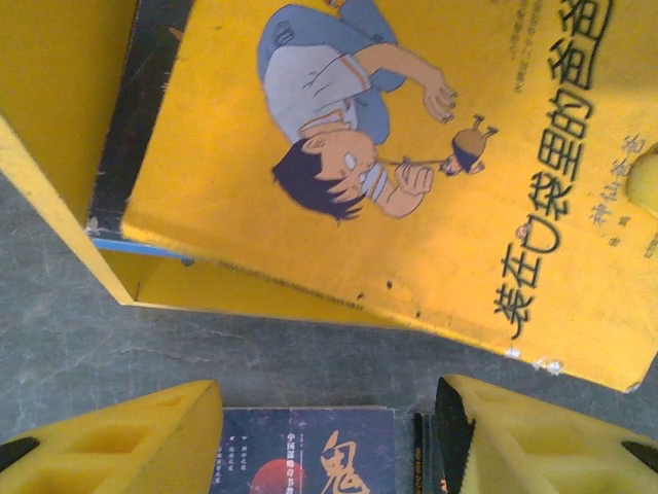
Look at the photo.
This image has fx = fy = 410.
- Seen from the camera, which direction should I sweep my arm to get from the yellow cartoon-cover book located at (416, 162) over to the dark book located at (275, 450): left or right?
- left
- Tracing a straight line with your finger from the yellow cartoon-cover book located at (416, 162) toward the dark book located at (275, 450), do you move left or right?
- left
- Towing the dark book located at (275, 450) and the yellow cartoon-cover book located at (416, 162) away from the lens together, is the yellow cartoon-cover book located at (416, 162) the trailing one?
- yes
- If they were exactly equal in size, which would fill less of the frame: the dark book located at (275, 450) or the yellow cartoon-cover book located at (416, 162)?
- the dark book
